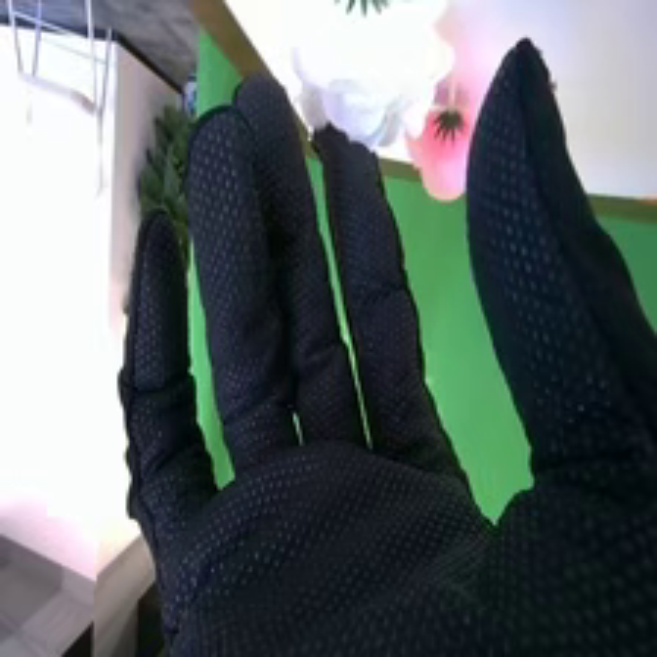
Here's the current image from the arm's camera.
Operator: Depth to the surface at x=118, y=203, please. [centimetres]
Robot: The depth of the surface at x=118, y=203 is 277.6 cm.
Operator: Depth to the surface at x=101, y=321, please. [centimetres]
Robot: The depth of the surface at x=101, y=321 is 278.8 cm.
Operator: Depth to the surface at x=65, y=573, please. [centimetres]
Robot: The depth of the surface at x=65, y=573 is 293.6 cm.
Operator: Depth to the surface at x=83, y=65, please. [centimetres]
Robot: The depth of the surface at x=83, y=65 is 256.9 cm.
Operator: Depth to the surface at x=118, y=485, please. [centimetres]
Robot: The depth of the surface at x=118, y=485 is 308.9 cm.
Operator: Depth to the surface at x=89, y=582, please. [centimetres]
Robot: The depth of the surface at x=89, y=582 is 290.3 cm.
